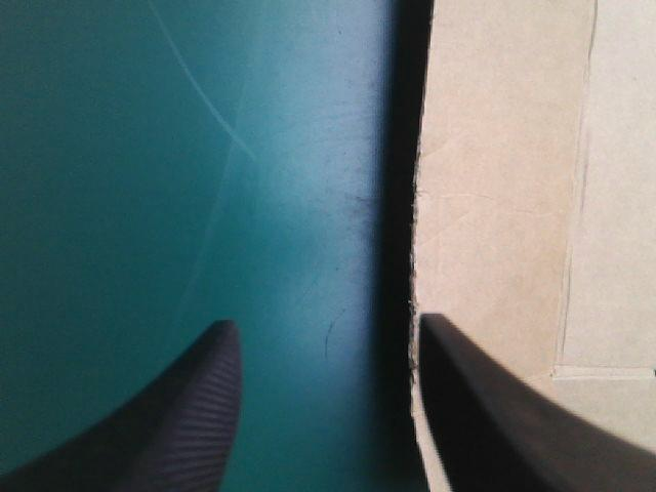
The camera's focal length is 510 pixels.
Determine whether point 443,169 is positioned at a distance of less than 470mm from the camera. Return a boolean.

true

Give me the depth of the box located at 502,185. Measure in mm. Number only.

255

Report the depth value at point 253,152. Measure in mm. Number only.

242

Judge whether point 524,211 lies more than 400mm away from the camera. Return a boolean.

false

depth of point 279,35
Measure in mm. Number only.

239

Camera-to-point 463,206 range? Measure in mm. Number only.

244

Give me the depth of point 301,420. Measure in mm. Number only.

257

